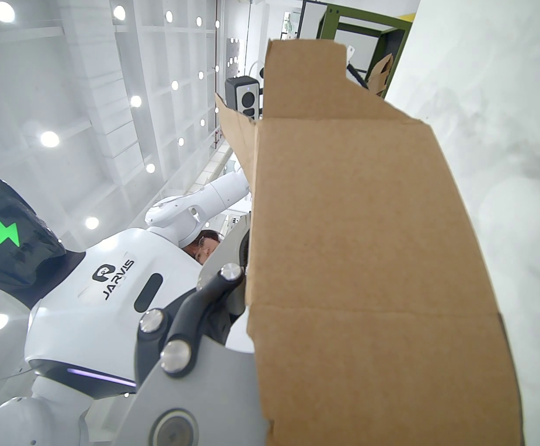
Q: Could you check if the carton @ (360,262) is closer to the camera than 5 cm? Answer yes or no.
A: no
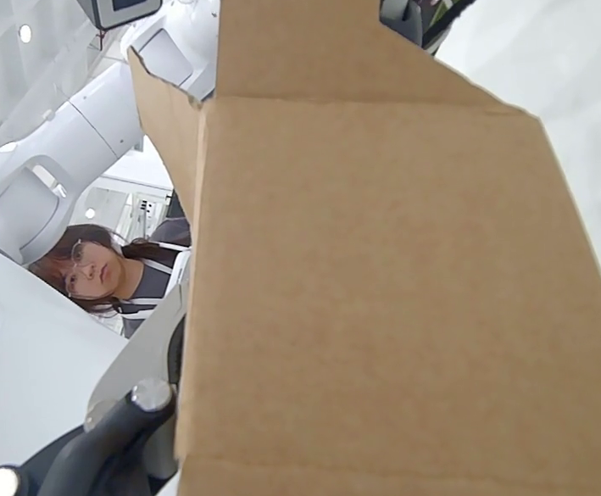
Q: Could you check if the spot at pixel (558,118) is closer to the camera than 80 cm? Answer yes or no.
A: yes
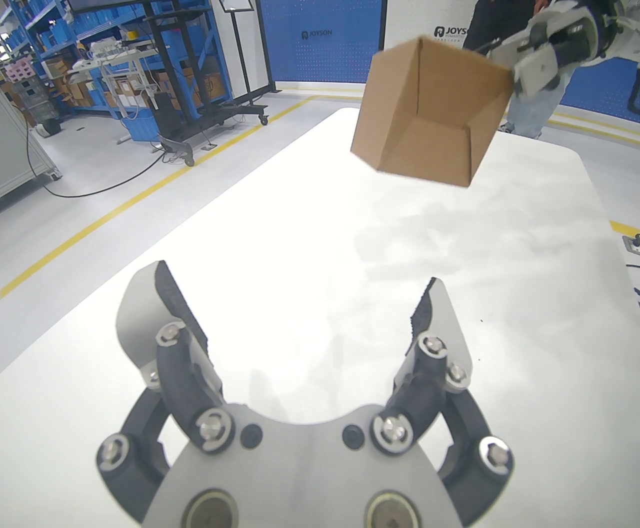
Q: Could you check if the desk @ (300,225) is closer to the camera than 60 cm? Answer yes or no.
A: yes
